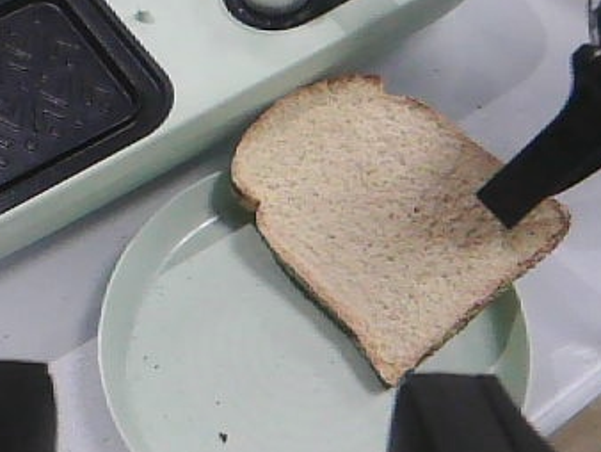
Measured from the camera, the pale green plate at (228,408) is 380 millimetres away.
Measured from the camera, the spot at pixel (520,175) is 369 millimetres away.
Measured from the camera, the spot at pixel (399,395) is 114 millimetres away.
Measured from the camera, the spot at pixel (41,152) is 383 millimetres away.
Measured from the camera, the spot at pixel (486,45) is 504 millimetres away.
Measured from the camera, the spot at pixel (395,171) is 435 millimetres away.
